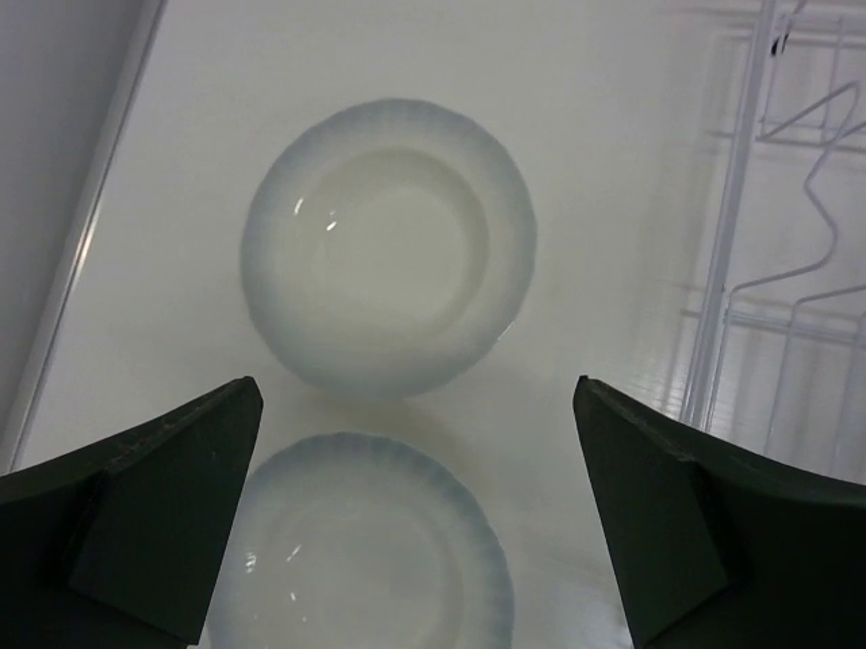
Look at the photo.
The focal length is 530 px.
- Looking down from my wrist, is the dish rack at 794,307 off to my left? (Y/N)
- N
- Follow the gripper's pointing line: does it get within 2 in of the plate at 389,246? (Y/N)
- N
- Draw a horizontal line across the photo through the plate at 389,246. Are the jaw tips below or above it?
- In the photo, the jaw tips are below the plate at 389,246.
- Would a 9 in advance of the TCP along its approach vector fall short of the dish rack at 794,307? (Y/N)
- N
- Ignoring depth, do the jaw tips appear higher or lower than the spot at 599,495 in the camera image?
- In the camera image, the jaw tips appear higher than the spot at 599,495.
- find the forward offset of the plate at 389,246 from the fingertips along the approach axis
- Something like 0.178 m.
